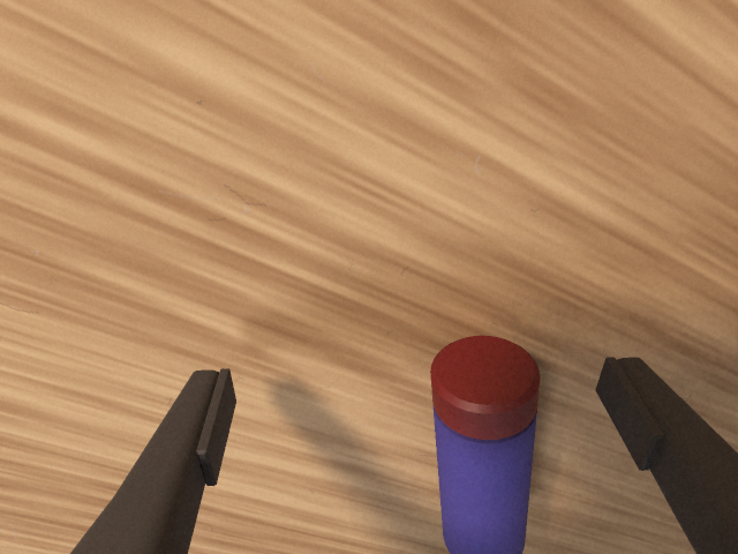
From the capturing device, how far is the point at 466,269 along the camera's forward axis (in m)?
0.088

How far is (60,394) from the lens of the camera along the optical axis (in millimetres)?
101

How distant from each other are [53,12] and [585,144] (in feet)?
0.242

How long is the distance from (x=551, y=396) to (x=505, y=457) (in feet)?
0.082

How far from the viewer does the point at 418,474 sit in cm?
12.1

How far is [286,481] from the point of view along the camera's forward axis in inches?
4.72

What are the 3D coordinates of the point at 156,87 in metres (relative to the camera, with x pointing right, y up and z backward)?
(-0.029, 0.026, -0.069)

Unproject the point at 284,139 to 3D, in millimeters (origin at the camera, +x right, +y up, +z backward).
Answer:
(-12, 20, -74)

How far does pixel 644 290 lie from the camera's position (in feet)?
0.305

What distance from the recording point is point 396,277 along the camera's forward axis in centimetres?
8.9

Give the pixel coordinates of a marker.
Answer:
(484, 442)

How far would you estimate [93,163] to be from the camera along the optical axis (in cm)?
7.5

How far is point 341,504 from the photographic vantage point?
0.126 meters

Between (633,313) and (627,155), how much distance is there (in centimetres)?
3.3

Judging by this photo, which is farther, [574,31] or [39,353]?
[39,353]

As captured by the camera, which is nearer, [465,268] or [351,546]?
[465,268]

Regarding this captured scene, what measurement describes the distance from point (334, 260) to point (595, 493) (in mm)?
95

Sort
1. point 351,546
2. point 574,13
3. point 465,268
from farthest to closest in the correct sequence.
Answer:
point 351,546
point 465,268
point 574,13
